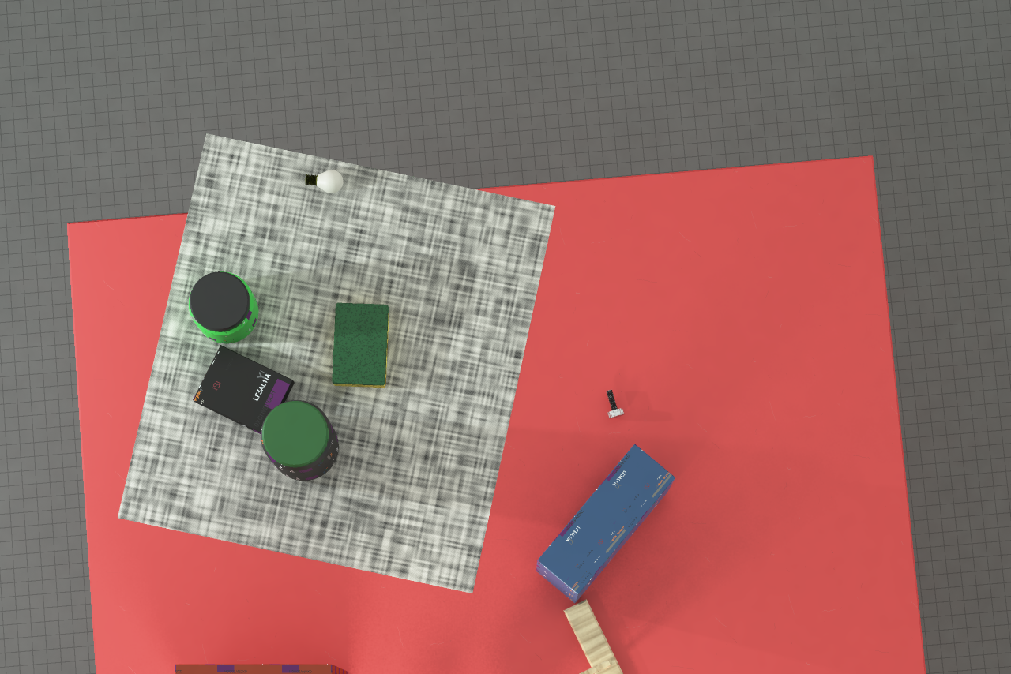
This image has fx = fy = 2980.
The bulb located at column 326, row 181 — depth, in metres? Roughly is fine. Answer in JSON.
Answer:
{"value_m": 3.5}
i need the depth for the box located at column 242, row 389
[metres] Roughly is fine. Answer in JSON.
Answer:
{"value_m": 3.5}
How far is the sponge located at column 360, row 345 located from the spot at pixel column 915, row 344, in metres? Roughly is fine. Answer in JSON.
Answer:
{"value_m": 1.1}
